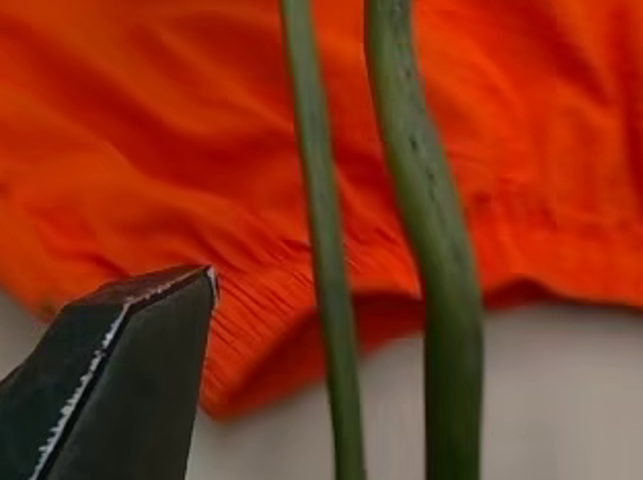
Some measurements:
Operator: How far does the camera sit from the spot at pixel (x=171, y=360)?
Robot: Somewhere near 3.4 inches.
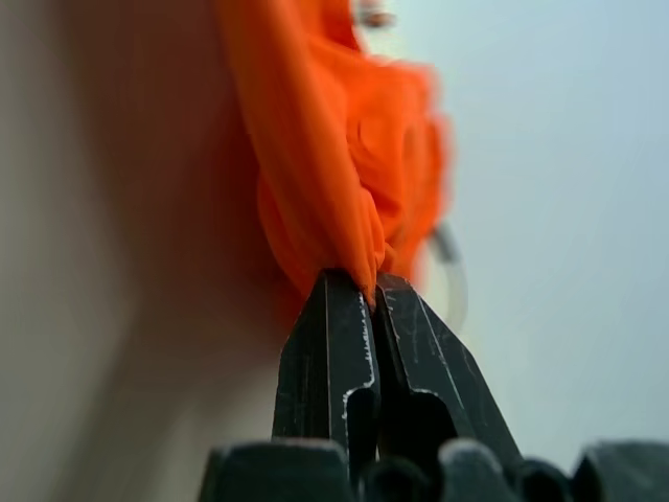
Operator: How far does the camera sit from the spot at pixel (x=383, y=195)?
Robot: Somewhere near 4.4 inches.
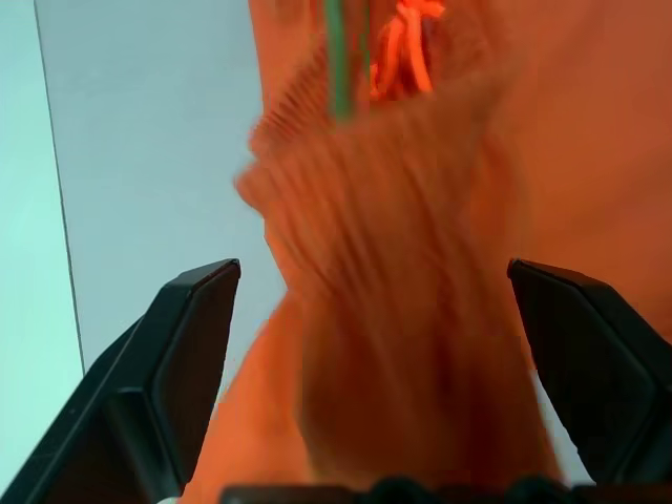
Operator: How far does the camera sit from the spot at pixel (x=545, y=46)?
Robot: Somewhere near 6.9 inches.
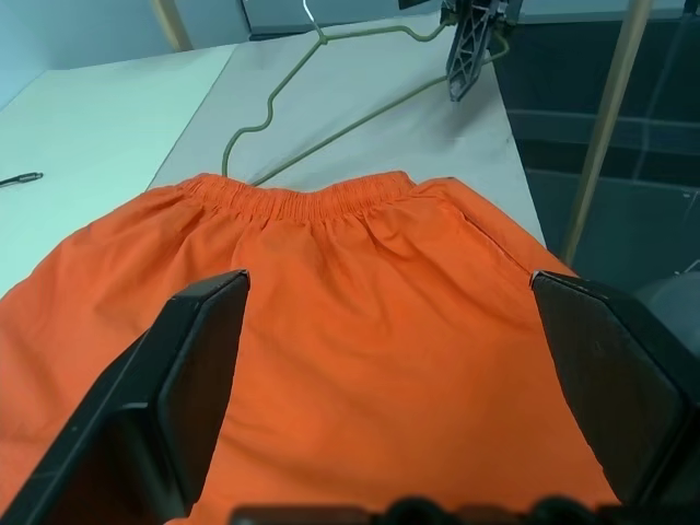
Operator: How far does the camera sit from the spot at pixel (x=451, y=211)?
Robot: Somewhere near 11.8 inches.
